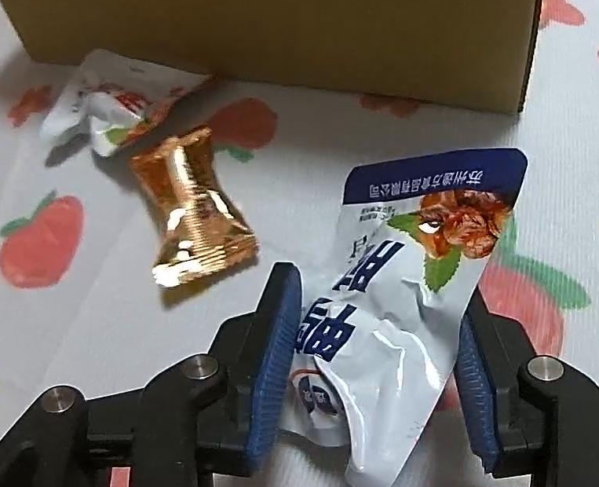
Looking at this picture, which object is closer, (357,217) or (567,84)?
(357,217)

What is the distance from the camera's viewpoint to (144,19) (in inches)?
8.07

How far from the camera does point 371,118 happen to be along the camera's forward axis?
0.631 ft

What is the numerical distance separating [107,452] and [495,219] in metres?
0.093

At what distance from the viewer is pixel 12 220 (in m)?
0.204

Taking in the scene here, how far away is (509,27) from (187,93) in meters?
0.151

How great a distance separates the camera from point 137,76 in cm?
23.0

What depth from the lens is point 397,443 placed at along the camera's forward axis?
0.095m

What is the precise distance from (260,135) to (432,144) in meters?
0.072

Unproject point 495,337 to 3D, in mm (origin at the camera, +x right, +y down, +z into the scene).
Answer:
(37, 20, 88)

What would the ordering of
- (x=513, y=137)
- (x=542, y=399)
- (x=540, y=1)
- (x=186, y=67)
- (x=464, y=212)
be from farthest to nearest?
1. (x=186, y=67)
2. (x=513, y=137)
3. (x=540, y=1)
4. (x=464, y=212)
5. (x=542, y=399)

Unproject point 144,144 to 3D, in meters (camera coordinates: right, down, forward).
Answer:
(-0.072, -0.043, 0.211)

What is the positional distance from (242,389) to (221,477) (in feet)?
0.220

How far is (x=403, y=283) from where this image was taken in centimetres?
10.6

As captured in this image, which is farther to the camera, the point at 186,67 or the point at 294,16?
the point at 186,67

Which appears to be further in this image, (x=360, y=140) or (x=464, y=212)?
(x=360, y=140)

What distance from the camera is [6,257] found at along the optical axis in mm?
192

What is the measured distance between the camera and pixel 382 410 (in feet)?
0.321

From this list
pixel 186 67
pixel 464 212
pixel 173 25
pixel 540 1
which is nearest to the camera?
pixel 464 212

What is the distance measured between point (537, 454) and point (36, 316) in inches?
6.99

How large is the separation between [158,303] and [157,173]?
51mm

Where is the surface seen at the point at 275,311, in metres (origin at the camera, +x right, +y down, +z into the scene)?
(-0.005, 0.015, 0.103)

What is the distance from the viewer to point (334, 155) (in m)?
0.186
